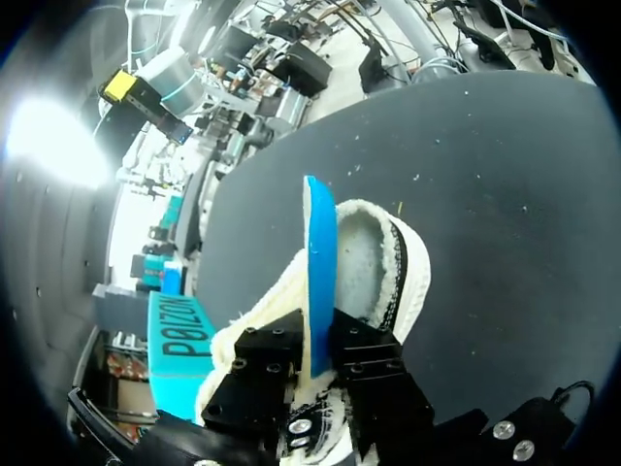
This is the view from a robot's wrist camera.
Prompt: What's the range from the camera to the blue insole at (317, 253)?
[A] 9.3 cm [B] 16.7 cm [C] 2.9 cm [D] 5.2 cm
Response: [A] 9.3 cm

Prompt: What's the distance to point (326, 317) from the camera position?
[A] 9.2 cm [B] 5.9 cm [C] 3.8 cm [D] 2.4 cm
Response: [A] 9.2 cm

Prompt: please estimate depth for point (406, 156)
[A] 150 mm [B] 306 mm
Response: [A] 150 mm

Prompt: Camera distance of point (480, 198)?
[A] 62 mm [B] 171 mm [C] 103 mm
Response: [C] 103 mm

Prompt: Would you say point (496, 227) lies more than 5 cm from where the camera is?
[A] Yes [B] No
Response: [A] Yes

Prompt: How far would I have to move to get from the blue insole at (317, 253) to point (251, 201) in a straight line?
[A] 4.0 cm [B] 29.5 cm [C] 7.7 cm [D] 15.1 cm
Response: [B] 29.5 cm

